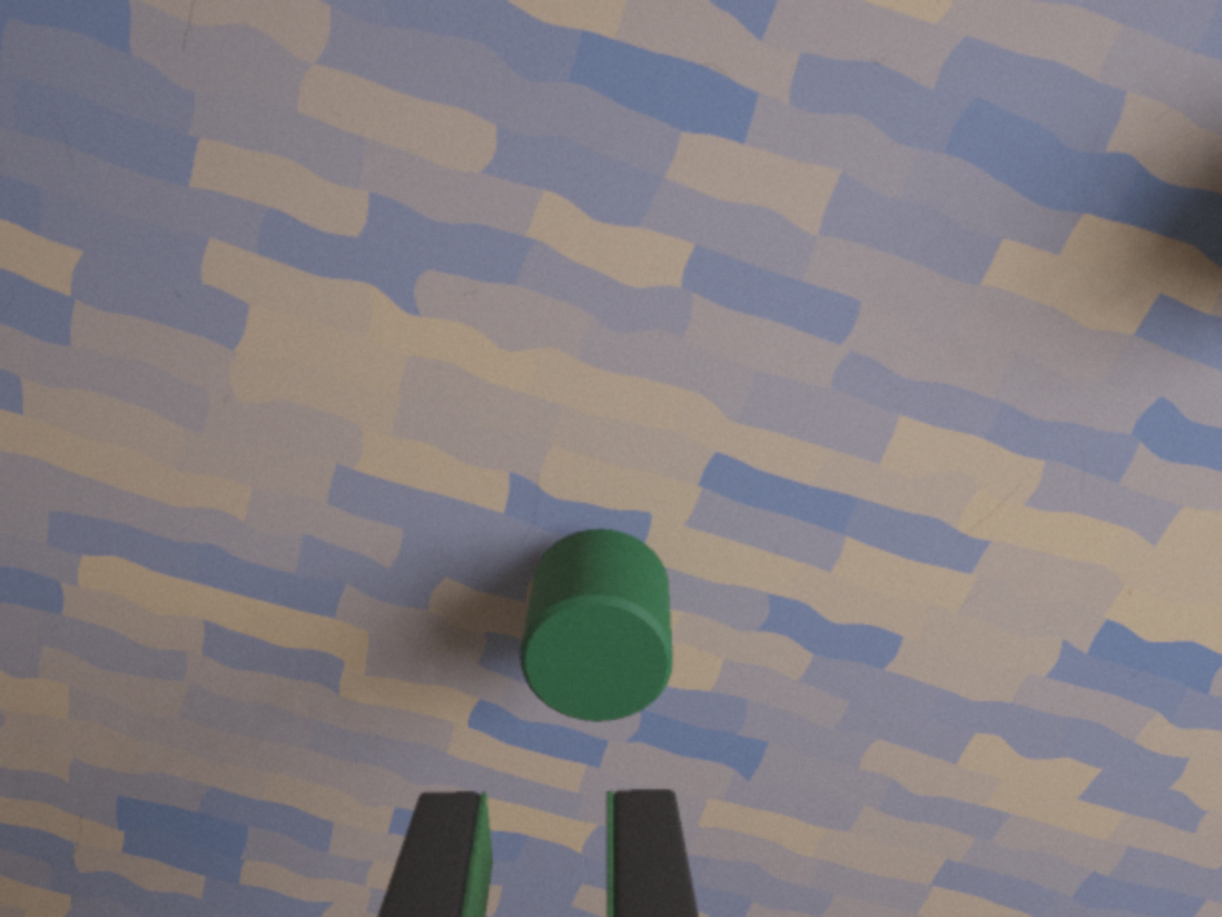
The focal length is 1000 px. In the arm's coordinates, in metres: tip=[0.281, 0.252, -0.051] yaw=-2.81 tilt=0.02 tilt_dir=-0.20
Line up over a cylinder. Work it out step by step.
Cylinder: pixel (598, 627)
Spot straight below the gripper: (565, 668)
Error right in the image: about 0.005 m
Error up in the image: about 0.009 m
Image right, in the arm's axes = (cos(yaw), sin(yaw)) = (cos(-2.81), sin(-2.81)) = (-0.946, -0.326)
Image up, in the arm's axes = (-sin(yaw), cos(yaw)) = (0.326, -0.946)
Move = error right * image right + error up * image up = 0.005 * (-0.946, -0.326) + 0.009 * (0.326, -0.946) = (-0.002, -0.010) m
New position = tip + move = (0.281, 0.252) + (-0.002, -0.010) = (0.279, 0.242) m
Distance to move = sqrt((-0.002)^2 + (-0.010)^2) = 0.010 m
Lined up before moving (within 0.02 m)? 0.010 < 0.02, so yes
